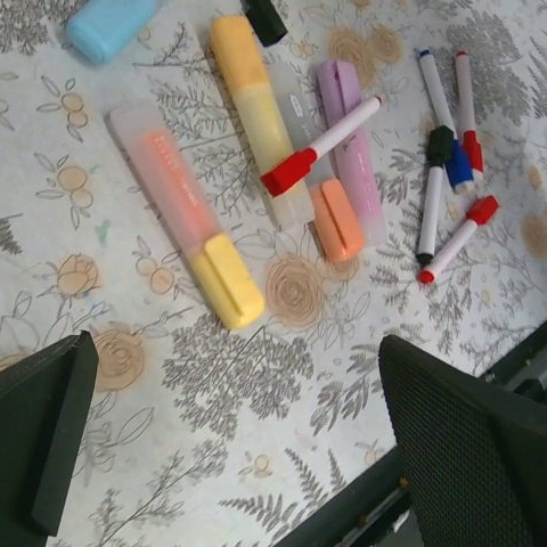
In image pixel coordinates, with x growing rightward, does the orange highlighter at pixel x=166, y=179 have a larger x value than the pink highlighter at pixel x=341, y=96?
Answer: No.
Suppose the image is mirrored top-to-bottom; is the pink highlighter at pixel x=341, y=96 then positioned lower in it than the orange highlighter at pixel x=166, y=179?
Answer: Yes.
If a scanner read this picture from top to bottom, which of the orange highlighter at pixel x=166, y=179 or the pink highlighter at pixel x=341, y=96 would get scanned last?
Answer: The orange highlighter.
